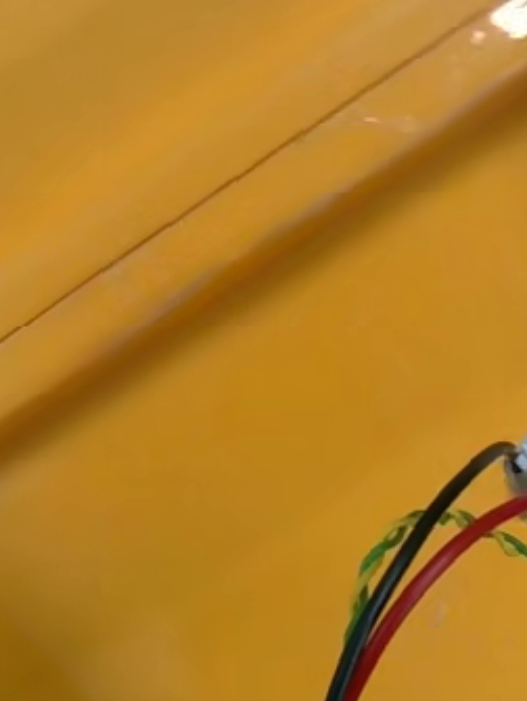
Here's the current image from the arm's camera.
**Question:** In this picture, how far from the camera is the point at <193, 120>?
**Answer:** approximately 0.265 m

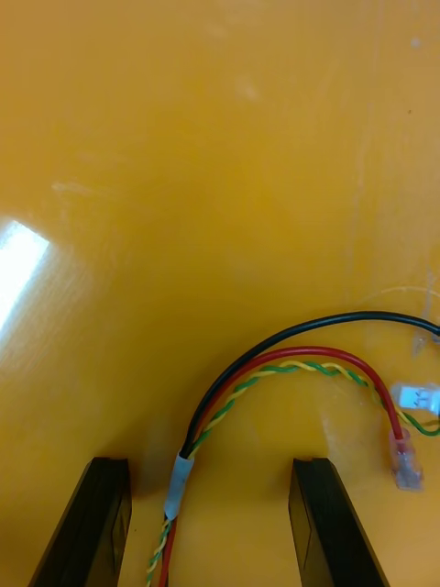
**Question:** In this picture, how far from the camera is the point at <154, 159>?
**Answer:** approximately 0.069 m

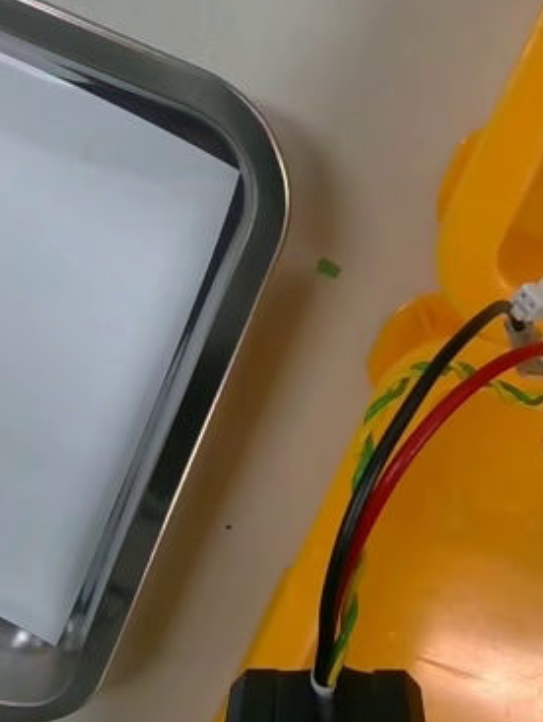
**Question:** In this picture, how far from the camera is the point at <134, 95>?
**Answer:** approximately 0.232 m

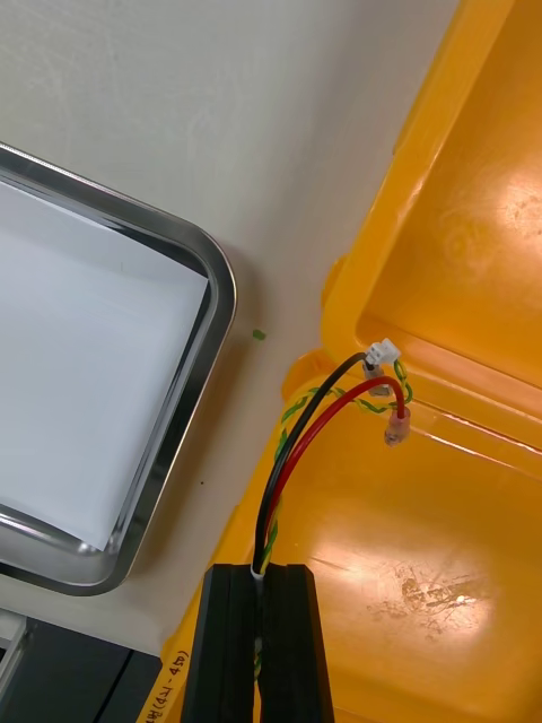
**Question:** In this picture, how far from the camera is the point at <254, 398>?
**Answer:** approximately 0.281 m

